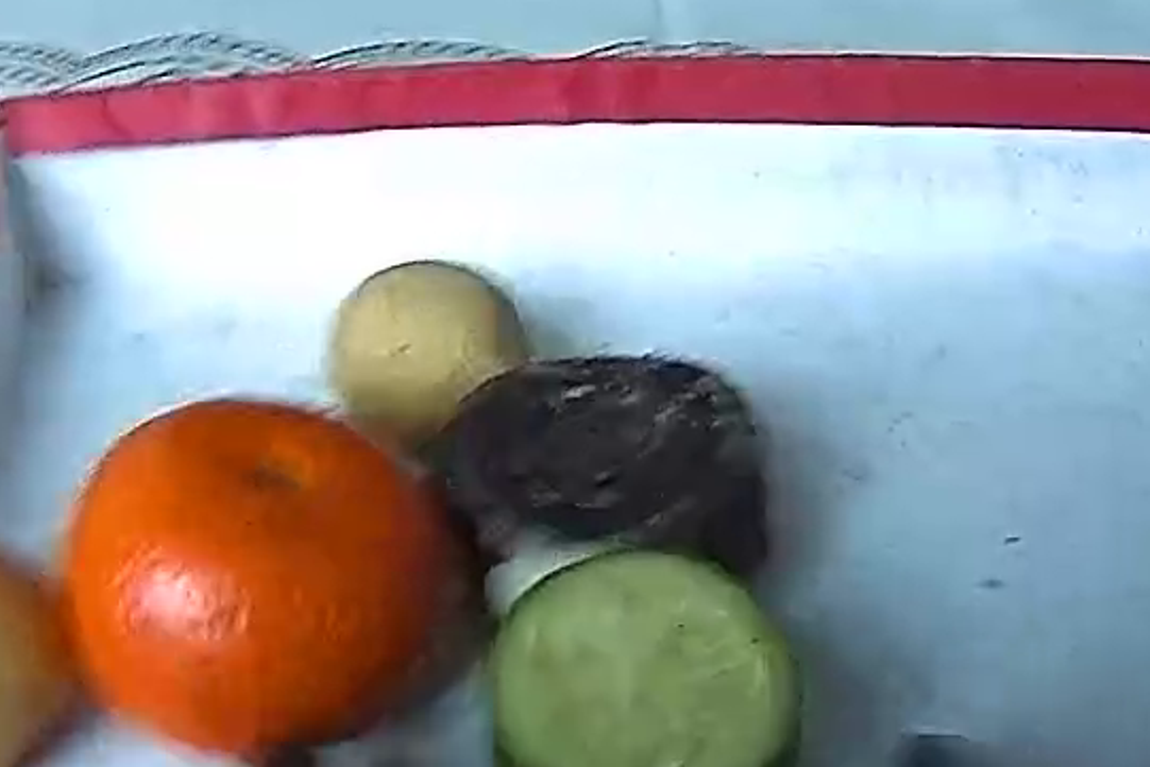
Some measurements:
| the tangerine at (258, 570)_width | 0.042 metres. |
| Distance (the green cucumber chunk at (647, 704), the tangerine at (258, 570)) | 0.042 metres. |
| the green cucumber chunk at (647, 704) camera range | 0.151 metres. |
